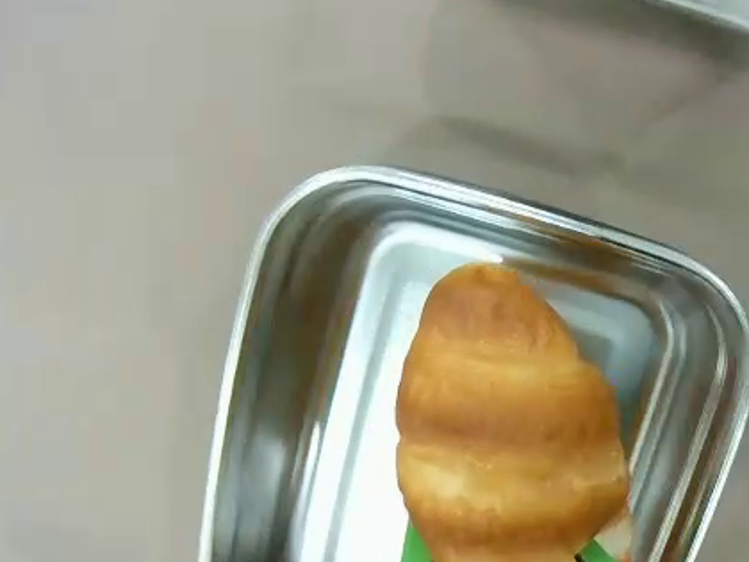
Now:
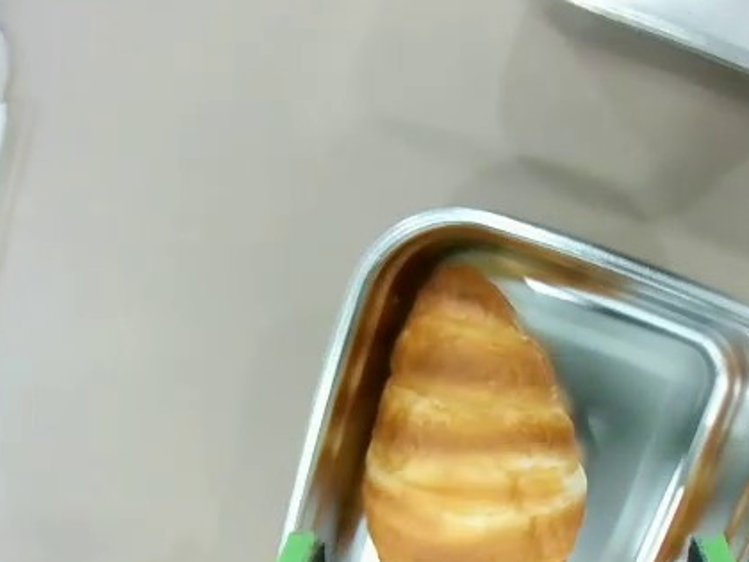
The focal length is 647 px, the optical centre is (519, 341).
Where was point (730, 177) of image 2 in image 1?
[666, 123]
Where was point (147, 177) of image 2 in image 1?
[87, 168]
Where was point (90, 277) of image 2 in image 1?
[39, 271]
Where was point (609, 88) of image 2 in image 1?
[532, 40]
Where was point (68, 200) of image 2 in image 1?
[18, 197]
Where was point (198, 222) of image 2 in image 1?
[136, 208]
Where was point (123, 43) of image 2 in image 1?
[64, 40]
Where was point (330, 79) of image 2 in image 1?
[255, 55]
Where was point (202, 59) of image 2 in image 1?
[135, 48]
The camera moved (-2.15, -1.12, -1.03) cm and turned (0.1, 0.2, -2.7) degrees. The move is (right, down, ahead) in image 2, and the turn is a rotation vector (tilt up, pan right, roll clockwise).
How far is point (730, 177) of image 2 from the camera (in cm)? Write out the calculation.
Match in image 1: (666, 123)
Lens distortion: too large to triangulate
Depth by eye ≈ 20.3 cm
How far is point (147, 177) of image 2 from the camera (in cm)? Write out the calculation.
Match in image 1: (87, 168)
Lens distortion: too large to triangulate
Depth by eye ≈ 21.6 cm
